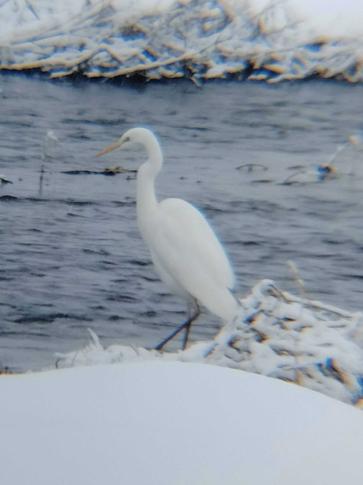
width check, the white egret vs 0.4 ft: is it wider
(yes/no)
=> Yes.
Checking: how far is the white egret from my camera right now? Roughly is fine.
=> 11 ft.
